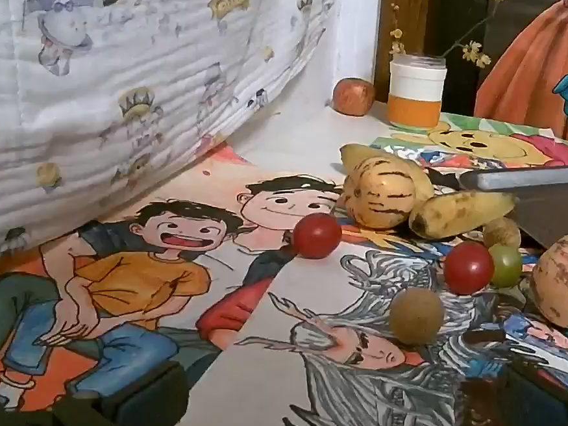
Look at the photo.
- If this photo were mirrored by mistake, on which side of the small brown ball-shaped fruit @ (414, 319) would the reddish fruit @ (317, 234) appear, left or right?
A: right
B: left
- A: right
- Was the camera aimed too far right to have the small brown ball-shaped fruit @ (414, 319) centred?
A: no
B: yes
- A: no
